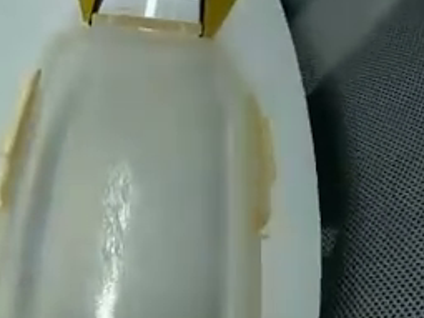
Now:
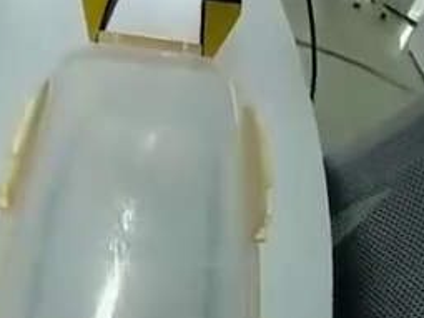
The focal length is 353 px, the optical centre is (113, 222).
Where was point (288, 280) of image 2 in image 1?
[253, 28]
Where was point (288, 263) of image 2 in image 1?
[252, 21]
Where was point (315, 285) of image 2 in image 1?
[274, 35]
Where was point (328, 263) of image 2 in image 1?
[283, 28]
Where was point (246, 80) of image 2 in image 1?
out of view
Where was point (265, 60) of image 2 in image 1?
out of view
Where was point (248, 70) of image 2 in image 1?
out of view
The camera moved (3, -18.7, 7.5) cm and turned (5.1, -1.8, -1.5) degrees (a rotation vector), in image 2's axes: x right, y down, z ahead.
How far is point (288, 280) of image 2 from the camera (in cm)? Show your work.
Same point in image 1: (253, 28)
Lens distortion: too large to triangulate
Depth by eye ≈ 20.5 cm
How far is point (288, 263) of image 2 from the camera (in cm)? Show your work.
Same point in image 1: (252, 21)
Lens distortion: too large to triangulate
Depth by eye ≈ 20.9 cm
